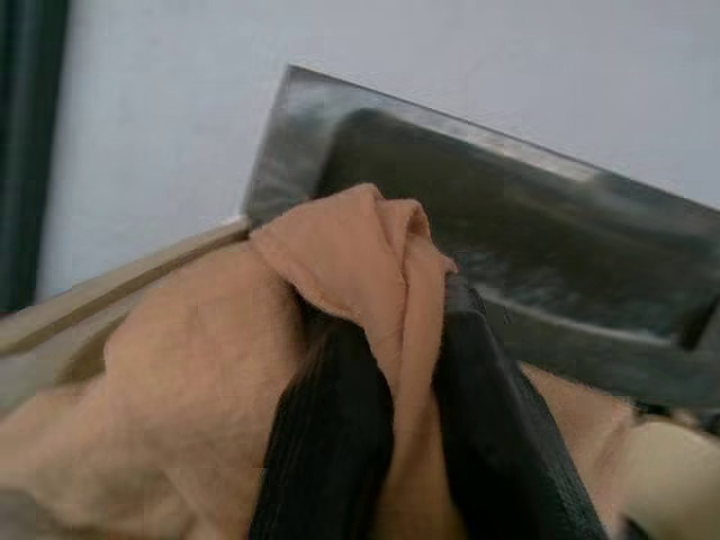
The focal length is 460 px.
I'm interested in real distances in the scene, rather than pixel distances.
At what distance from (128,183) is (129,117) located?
7.4 cm

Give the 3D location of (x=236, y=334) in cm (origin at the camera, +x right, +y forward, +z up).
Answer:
(-2.1, 7.9, -1.3)

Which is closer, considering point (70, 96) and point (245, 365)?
point (245, 365)

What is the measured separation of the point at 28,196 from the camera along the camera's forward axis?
22.05 inches

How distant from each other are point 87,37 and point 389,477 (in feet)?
1.936

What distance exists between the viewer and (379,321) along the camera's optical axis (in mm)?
65

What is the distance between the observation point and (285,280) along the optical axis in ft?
0.280

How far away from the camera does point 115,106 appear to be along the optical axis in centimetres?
50.9

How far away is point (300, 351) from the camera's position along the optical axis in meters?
0.079

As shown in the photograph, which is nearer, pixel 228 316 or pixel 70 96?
pixel 228 316

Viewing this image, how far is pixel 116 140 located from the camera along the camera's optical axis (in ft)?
1.704

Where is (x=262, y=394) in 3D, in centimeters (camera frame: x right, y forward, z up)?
(-1.6, 7.3, -2.2)

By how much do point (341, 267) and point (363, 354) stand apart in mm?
16

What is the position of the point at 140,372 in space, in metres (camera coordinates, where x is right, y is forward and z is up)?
(-0.036, 0.076, -0.019)

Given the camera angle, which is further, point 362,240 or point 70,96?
point 70,96

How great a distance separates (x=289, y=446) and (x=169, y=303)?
4.0 cm

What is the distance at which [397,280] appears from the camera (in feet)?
0.227

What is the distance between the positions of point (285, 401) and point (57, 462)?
53mm

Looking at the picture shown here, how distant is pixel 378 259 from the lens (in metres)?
0.072

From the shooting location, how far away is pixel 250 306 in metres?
0.082
